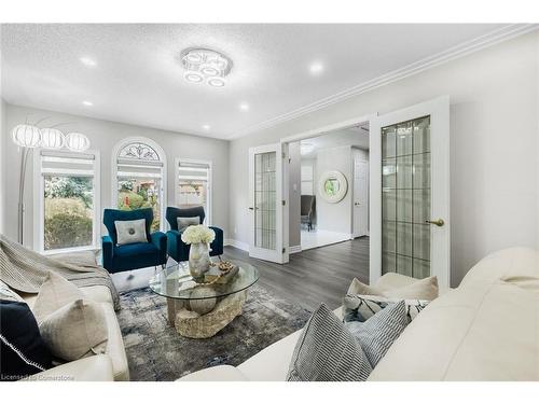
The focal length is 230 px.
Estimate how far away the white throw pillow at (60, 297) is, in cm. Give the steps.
Endpoints: (32, 312), (77, 286)
Actual size ~ 29.1 cm
Apparent size = sqrt((77 - 32)**2 + (312 - 286)**2) = 52 px
Distance from the camera = focal length * actual size / apparent size = 230 * 29.1 / 52 = 128.7 cm
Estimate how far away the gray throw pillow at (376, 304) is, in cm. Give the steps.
Endpoints: (342, 300), (428, 304)
Actual size ~ 38.1 cm
Apparent size = sqrt((428 - 342)**2 + (304 - 300)**2) = 86 px
Distance from the camera = focal length * actual size / apparent size = 230 * 38.1 / 86 = 101.9 cm
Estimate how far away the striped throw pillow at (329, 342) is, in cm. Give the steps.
Endpoints: (288, 369), (371, 368)
Actual size ~ 23.3 cm
Apparent size = sqrt((371 - 288)**2 + (369 - 368)**2) = 83 px
Distance from the camera = focal length * actual size / apparent size = 230 * 23.3 / 83 = 64.6 cm
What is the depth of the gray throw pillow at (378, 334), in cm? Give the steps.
Endpoints: (356, 339), (407, 306)
Actual size ~ 21.0 cm
Apparent size = sqrt((407 - 356)**2 + (339 - 306)**2) = 61 px
Distance from the camera = focal length * actual size / apparent size = 230 * 21.0 / 61 = 79.2 cm
